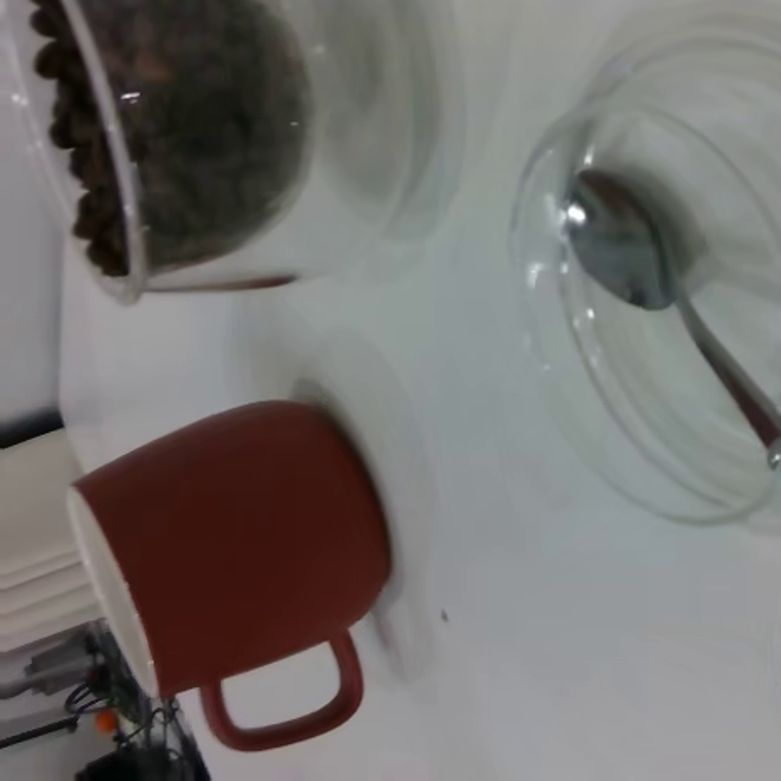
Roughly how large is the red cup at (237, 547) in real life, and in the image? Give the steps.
True size: about 12.5 cm
Opposite edges: (190, 427), (313, 736)
Apparent size = sqrt((313 - 190)^2 + (736 - 427)^2) = 333 px
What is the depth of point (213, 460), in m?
0.343
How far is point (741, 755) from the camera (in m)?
0.231
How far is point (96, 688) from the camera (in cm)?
207.5
